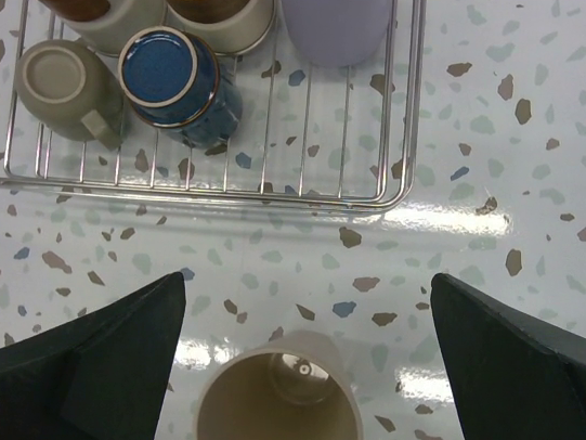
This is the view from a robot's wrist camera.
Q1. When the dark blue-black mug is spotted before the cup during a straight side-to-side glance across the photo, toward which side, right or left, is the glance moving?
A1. left

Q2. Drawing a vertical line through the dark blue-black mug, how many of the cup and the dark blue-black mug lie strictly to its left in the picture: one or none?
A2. one

